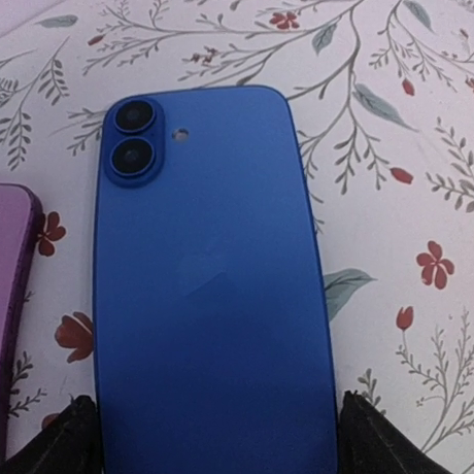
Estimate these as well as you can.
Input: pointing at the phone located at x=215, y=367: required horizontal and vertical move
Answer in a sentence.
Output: Depth aside, aligning with the phone located at x=215, y=367 needs a move of 1 mm to the left and 12 mm up.
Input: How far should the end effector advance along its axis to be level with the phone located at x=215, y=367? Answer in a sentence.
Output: The forward offset of the phone located at x=215, y=367 from the gripper's fingertips along the approach axis is 9 mm.
